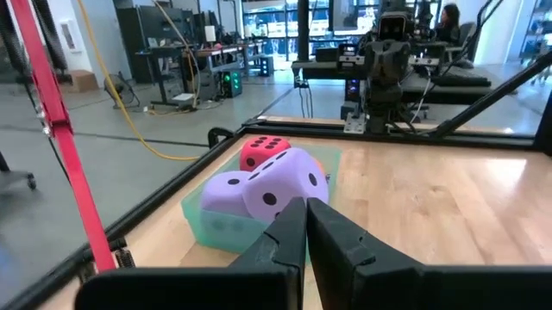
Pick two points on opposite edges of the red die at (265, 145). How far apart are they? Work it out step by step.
Real size ≈ 9.2 cm
Endpoints: (240, 161), (280, 137)
Apparent size = √((280 − 240)² + (161 − 137)²) = 47 px
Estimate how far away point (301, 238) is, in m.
0.072
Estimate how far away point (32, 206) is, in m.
1.972
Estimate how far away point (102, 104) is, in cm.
469.0
